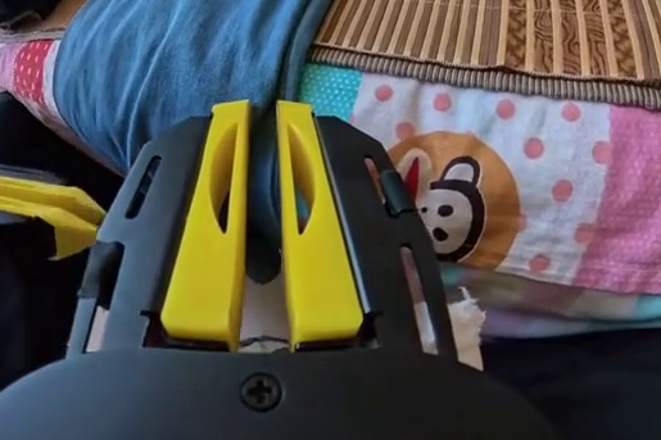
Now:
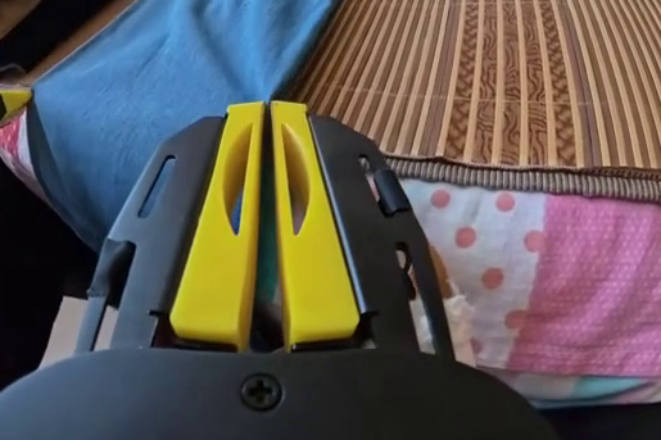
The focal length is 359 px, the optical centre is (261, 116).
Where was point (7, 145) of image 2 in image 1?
[31, 94]
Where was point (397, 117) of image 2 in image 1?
[451, 27]
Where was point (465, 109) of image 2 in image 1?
[521, 18]
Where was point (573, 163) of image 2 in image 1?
[633, 75]
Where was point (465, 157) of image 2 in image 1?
[527, 66]
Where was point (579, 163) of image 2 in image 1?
[640, 75]
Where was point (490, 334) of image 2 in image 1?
[559, 248]
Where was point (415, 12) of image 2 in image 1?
out of view
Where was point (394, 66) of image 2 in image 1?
out of view
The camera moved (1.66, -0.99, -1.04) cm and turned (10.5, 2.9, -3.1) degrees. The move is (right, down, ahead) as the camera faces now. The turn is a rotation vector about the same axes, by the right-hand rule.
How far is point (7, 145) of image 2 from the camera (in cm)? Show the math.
Same point in image 1: (31, 94)
Lens distortion: too large to triangulate
Depth by eye ≈ 37.7 cm
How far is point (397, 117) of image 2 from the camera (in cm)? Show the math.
Same point in image 1: (451, 27)
Lens distortion: too large to triangulate
Depth by eye ≈ 18.4 cm
